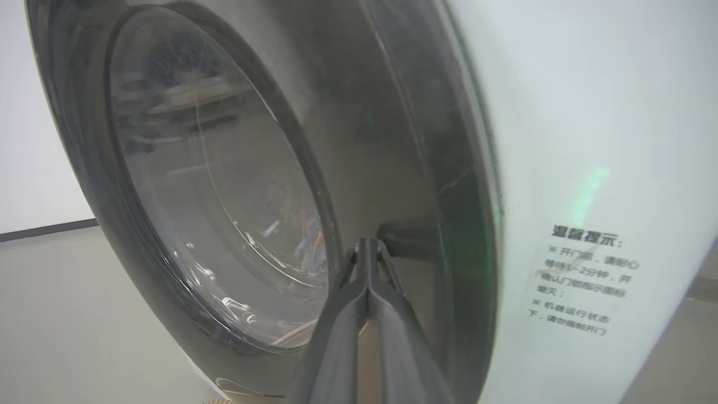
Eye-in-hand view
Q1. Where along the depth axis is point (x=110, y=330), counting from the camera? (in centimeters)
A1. 70.8 centimeters

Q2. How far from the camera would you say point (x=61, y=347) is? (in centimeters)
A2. 65.7 centimeters

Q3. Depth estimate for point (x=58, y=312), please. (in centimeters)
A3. 76.8 centimeters

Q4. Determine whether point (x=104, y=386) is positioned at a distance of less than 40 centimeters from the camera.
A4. nope

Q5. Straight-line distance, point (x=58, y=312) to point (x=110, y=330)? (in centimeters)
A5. 24.1 centimeters

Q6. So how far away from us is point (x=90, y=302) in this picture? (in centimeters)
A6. 81.5 centimeters

